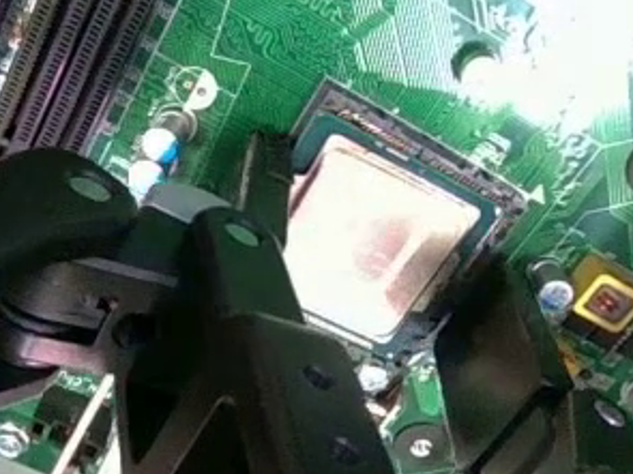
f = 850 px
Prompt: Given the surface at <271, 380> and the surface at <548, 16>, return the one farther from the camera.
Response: the surface at <548, 16>

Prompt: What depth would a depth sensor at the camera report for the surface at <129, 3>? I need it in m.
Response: about 0.136 meters

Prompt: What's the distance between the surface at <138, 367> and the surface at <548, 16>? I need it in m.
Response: about 0.084 meters

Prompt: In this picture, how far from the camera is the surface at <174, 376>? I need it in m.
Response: about 0.109 meters

